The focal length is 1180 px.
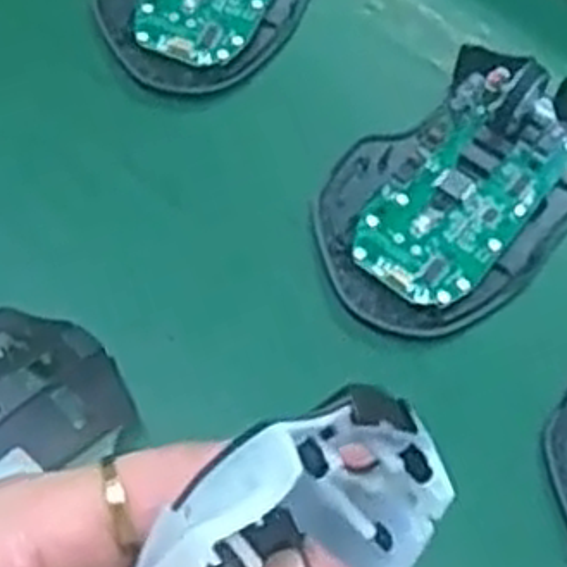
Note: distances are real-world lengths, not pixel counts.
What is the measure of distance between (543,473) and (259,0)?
0.203 meters

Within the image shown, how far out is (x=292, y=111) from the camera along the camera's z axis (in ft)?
1.430

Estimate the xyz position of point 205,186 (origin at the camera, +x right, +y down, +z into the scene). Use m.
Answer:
(-0.028, -0.035, 0.428)

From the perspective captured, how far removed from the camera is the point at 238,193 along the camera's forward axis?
0.425 metres

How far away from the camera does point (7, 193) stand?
0.427 meters

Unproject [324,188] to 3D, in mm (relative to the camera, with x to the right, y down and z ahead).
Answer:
(15, -34, 421)

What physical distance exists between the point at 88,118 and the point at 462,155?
138 millimetres

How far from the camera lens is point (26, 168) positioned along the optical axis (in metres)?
0.430

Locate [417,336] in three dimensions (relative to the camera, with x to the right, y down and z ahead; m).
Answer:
(0.045, 0.017, 0.400)

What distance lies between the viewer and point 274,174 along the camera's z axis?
1.396ft

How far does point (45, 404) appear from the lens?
13.98 inches

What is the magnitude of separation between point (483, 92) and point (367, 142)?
4.6 cm

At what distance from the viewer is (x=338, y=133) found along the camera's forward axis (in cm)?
43.0

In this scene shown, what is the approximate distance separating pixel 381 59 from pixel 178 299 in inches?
4.80

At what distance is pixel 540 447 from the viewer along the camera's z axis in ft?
1.265

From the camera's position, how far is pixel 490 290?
406mm

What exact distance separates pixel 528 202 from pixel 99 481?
0.202 meters

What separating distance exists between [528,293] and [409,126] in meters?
0.075
